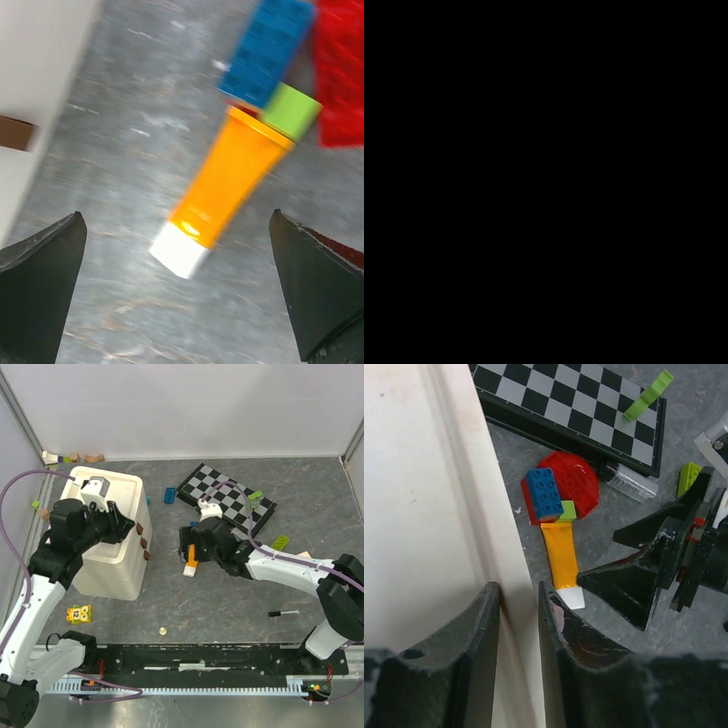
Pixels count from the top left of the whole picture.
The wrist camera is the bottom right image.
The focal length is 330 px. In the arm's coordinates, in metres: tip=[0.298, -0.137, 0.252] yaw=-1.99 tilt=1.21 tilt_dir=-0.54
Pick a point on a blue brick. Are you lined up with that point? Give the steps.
Blue brick: pixel (545, 492)
Spot straight below the gripper: (513, 590)
Gap right in the picture ≈ 0.099 m
Gap up in the picture ≈ 0.164 m
Picture right, in the arm's axes = (cos(yaw), sin(yaw)) = (cos(-1.99), sin(-1.99)) = (-0.407, -0.913)
Picture up, in the arm's axes = (-sin(yaw), cos(yaw)) = (0.913, -0.407)
Move = gap right × picture right + gap up × picture up = 0.099 × (-0.407, -0.913) + 0.164 × (0.913, -0.407) = (0.109, -0.157) m
Goal = tip + move = (0.298, -0.137) + (0.109, -0.157) = (0.407, -0.294) m
Distance to move = √(0.109² + (-0.157)²) = 0.191 m
Lined up (within 0.02 m)? 0.191 ≥ 0.02, so no
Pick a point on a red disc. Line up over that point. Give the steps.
Red disc: pixel (575, 490)
Spot straight below the gripper: (513, 590)
Gap right in the picture ≈ 0.149 m
Gap up in the picture ≈ 0.182 m
Picture right, in the arm's axes = (cos(yaw), sin(yaw)) = (cos(-1.99), sin(-1.99)) = (-0.407, -0.913)
Picture up, in the arm's axes = (-sin(yaw), cos(yaw)) = (0.913, -0.407)
Move = gap right × picture right + gap up × picture up = 0.149 × (-0.407, -0.913) + 0.182 × (0.913, -0.407) = (0.106, -0.210) m
Goal = tip + move = (0.298, -0.137) + (0.106, -0.210) = (0.404, -0.347) m
Distance to move = √(0.106² + (-0.210)²) = 0.235 m
Already lined up (within 0.02 m)? 0.235 ≥ 0.02, so no
